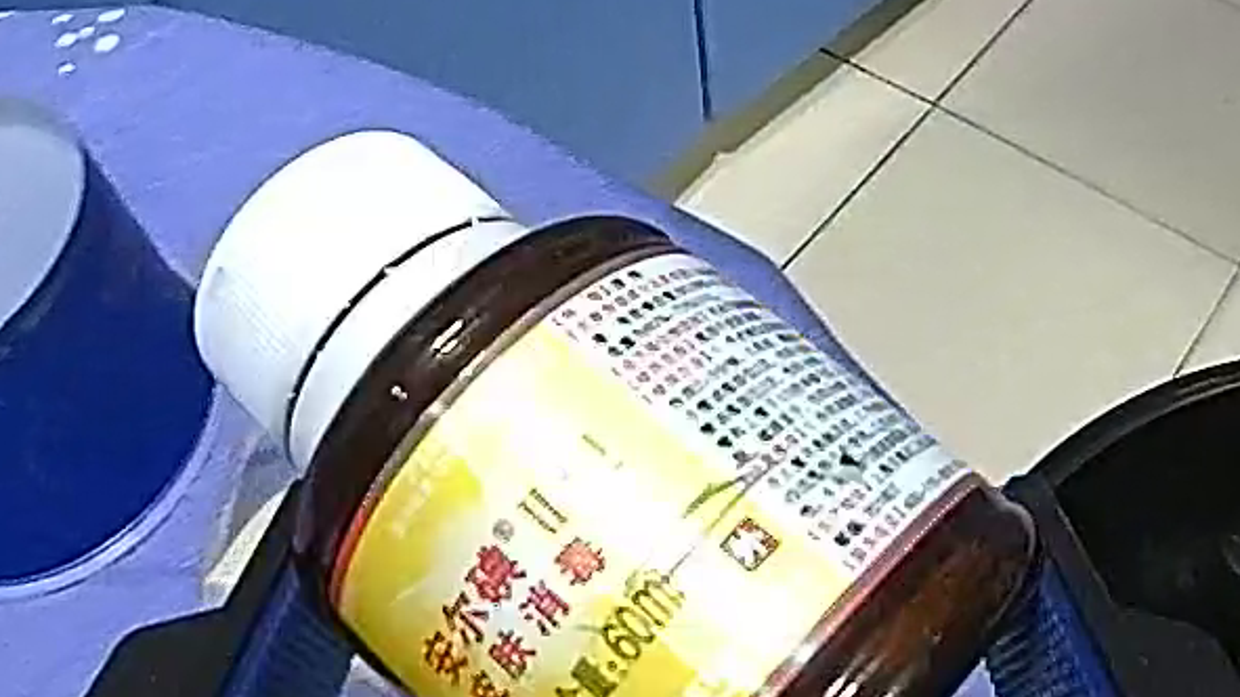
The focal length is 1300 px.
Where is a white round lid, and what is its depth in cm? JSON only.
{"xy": [372, 225], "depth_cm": 10.1}
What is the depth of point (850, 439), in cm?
8.7
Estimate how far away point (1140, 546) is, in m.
0.305
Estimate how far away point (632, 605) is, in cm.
7.9
